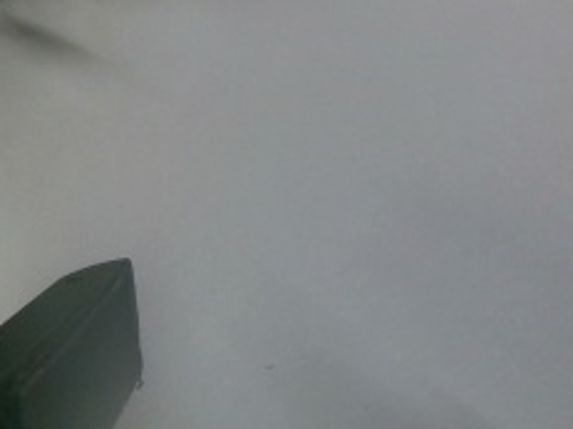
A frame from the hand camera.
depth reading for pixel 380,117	21.8 cm
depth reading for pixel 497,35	24.5 cm
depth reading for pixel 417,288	16.1 cm
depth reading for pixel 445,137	20.4 cm
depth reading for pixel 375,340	15.1 cm
